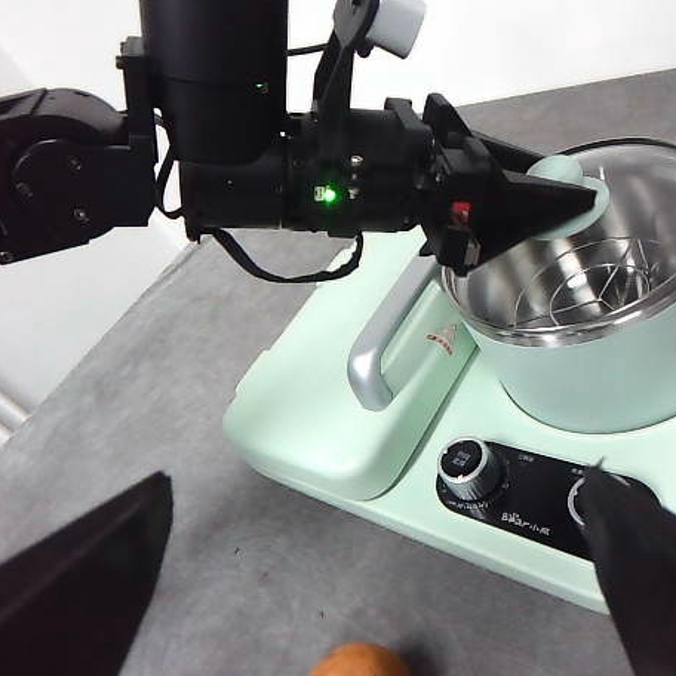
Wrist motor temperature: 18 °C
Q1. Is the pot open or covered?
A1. The pot is open at the top.

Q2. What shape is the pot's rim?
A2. Round, like a circle

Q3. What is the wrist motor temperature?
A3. The wrist motor temperature is 18 °C.

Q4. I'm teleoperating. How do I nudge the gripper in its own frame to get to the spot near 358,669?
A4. Left: 1.1 centimeters; down: 23.5 centimeters; forward: 17.3 centimeters

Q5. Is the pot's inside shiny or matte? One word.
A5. Shiny

